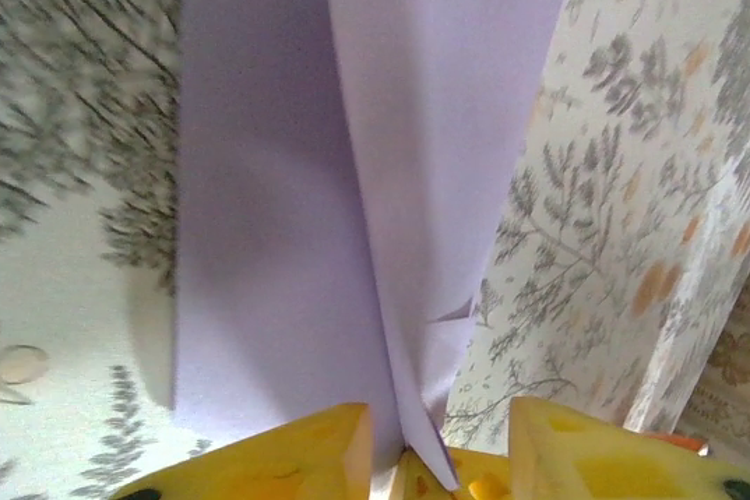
**For a straight-on approach to the paper plane @ column 300, row 171, what lateral and vertical repositioning does the gripper need first? [centimeters] Roughly is fine. Positive means left and down.**
[+3, -3]

**If the hand keeps moving straight where it points, how far until the fingertips are level with the paper plane @ column 300, row 171? [centimeters] Roughly is fine.**
4

